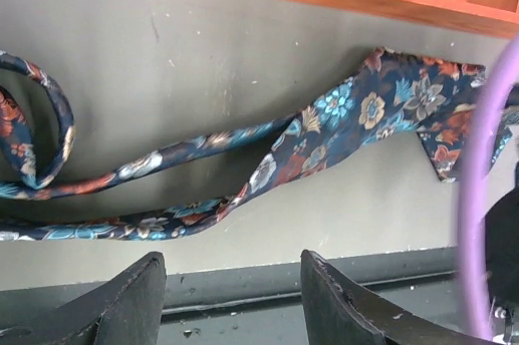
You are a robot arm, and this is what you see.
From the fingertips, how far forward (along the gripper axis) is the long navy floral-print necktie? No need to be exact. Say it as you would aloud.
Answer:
One hundred seventy-eight millimetres.
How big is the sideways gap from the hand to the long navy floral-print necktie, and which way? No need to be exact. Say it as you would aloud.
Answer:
Right by one hundred twenty-six millimetres.
